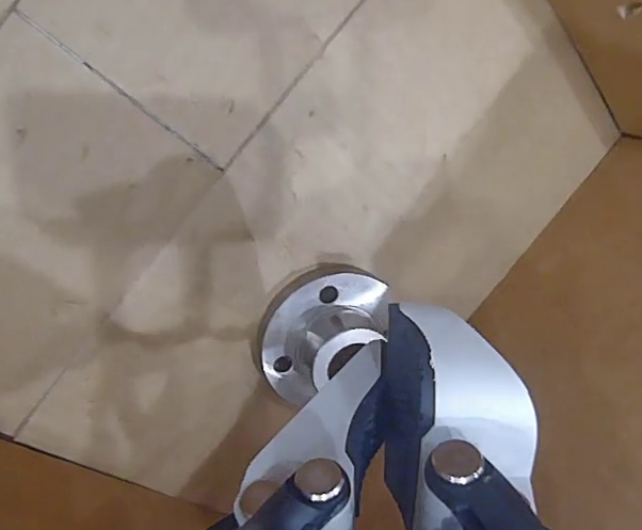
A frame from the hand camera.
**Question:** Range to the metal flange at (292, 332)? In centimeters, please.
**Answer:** Roughly 18.7 cm from the viewpoint.

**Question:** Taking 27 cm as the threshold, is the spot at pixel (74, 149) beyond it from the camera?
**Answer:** No.

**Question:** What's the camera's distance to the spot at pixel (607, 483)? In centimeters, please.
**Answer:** 13.4 cm or so.

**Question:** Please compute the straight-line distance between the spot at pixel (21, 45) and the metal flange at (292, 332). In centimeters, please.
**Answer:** Straight line: 11.0 cm.

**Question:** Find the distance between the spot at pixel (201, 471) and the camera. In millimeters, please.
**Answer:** Roughly 204 mm.

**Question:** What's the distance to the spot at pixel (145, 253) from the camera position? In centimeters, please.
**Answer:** It's about 17.2 cm away.

